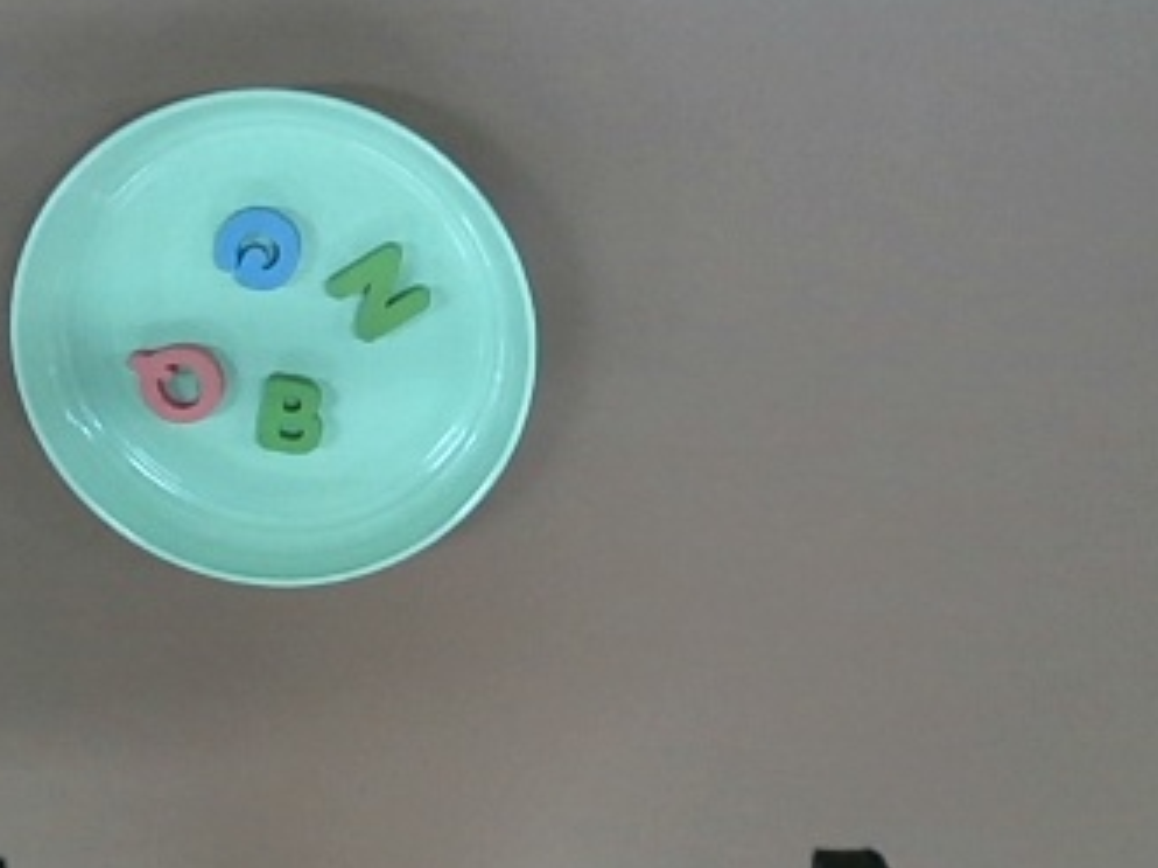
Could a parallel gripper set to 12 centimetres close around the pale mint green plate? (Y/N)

N

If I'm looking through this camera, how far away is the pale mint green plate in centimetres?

54.4

